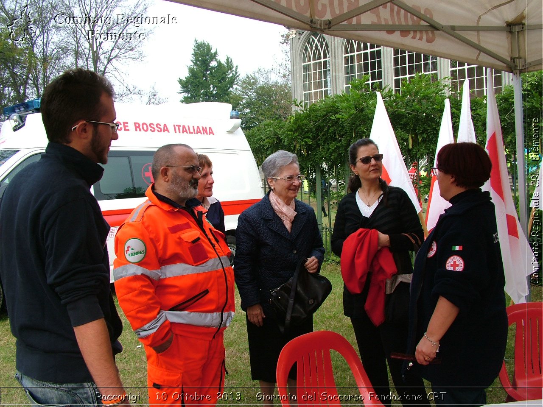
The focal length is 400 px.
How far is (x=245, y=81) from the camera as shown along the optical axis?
40.5 meters

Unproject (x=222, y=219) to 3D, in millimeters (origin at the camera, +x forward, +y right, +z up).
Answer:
(3836, -461, -151)

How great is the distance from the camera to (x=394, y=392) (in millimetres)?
3309

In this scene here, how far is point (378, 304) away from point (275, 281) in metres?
0.70

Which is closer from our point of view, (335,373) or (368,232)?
(368,232)

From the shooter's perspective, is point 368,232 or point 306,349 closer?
point 306,349

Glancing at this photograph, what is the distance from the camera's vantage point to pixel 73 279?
4.56 feet

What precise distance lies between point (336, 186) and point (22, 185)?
675 cm

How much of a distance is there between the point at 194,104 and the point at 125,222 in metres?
6.13

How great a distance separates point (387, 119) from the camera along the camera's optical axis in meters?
4.91

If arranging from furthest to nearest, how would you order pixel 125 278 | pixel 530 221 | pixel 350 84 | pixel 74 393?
pixel 350 84 > pixel 530 221 > pixel 125 278 > pixel 74 393

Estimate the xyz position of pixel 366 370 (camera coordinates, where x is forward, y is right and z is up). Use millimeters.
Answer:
(2885, 680, -1191)

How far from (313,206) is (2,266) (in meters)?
9.11

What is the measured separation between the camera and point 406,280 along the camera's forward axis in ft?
8.75

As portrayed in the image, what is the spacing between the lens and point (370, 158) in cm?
290

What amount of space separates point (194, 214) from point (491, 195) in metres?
2.97

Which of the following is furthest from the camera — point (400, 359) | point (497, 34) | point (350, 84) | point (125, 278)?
point (350, 84)

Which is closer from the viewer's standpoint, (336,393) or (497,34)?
(336,393)

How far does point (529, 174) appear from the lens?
18.0 ft

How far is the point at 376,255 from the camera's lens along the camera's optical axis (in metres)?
2.67

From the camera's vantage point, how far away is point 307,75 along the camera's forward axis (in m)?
28.9

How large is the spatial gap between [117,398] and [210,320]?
769 mm

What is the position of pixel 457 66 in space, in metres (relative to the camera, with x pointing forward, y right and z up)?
(21.94, 10.09, 7.45)
